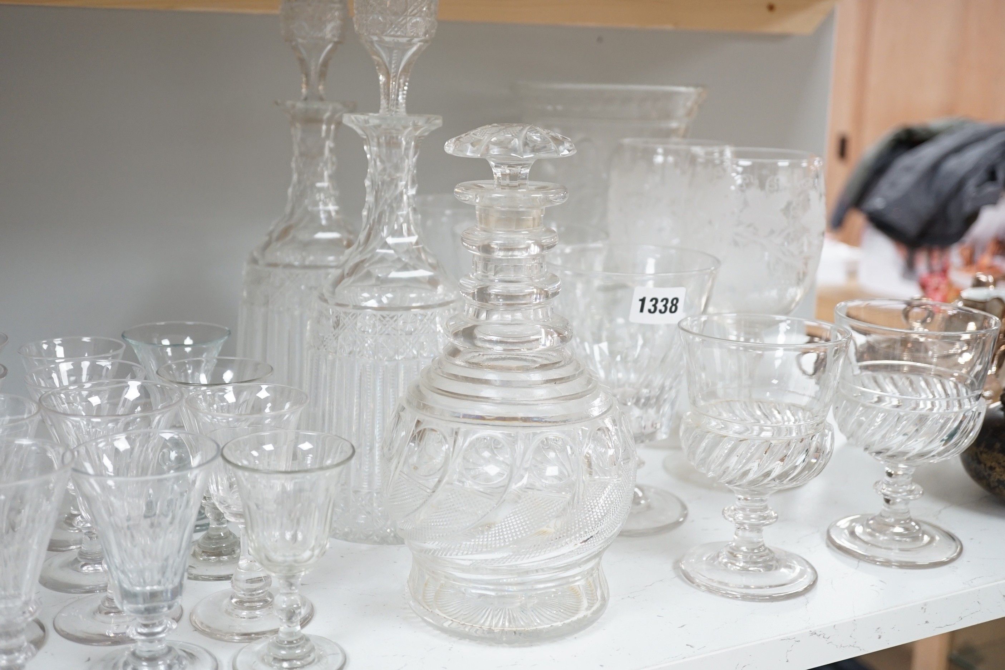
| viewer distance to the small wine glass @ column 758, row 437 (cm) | 78 |
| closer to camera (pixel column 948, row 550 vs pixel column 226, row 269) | pixel column 948, row 550 |
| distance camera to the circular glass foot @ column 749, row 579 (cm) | 80 |
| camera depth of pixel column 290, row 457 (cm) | 72 |
